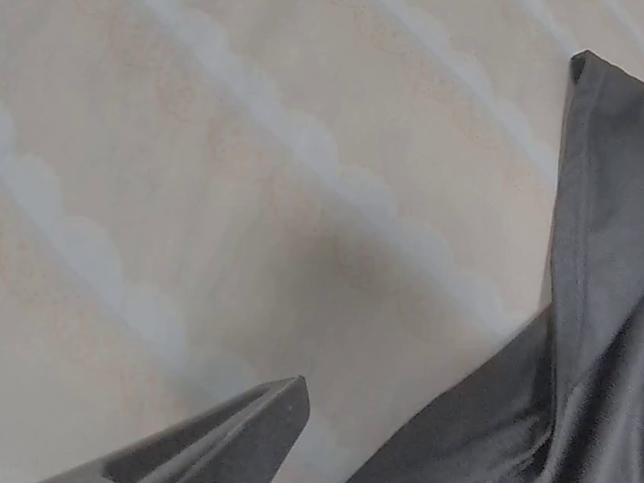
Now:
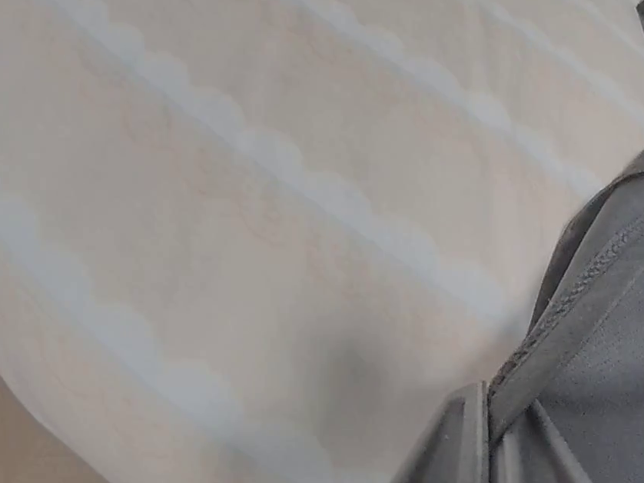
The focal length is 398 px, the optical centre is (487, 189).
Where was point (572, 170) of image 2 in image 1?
hidden
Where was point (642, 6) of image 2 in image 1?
[576, 64]
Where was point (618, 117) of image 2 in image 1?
[420, 306]
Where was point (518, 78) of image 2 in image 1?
[235, 249]
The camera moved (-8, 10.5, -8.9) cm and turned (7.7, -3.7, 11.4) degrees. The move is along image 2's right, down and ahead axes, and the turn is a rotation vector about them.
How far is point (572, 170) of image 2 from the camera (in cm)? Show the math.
Same point in image 1: hidden, so can't triangulate
Depth ≈ 18.6 cm
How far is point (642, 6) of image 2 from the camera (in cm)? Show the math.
Same point in image 1: (576, 64)
Lens distortion: too large to triangulate
Depth ≈ 30.7 cm
